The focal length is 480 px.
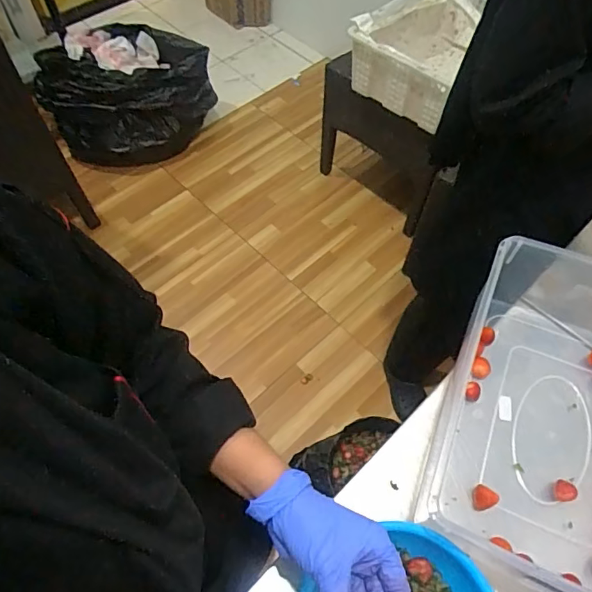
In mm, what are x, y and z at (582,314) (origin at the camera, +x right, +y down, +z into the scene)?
(393, 25, 662)

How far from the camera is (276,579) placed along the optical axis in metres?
0.66

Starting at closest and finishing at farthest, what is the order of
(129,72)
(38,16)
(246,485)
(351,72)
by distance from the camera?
(246,485)
(351,72)
(129,72)
(38,16)

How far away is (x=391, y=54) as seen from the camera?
121.7cm

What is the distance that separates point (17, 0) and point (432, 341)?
1936mm

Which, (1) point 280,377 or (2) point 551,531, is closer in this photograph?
(2) point 551,531

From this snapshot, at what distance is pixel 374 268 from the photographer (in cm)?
161.5

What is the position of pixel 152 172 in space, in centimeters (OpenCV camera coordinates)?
(-52.7, -45.4, 176.4)

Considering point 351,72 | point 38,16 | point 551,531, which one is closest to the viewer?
point 551,531

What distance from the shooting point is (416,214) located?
161.4 cm

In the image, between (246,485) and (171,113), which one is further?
(171,113)

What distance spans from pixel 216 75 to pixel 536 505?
6.604 feet

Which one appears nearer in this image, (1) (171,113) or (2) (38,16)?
(1) (171,113)

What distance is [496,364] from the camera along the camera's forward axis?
0.63 m

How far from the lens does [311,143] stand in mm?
1887

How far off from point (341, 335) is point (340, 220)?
427 millimetres

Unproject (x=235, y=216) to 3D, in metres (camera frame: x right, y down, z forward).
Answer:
(-0.216, -0.282, 1.717)

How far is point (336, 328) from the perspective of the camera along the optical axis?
1492 millimetres

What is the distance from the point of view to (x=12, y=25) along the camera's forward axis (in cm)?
184.9

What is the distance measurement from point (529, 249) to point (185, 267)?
3.986ft

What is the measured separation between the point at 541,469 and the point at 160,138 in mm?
1567

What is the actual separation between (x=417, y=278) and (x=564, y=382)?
37.70 inches

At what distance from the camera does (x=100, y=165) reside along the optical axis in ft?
5.59
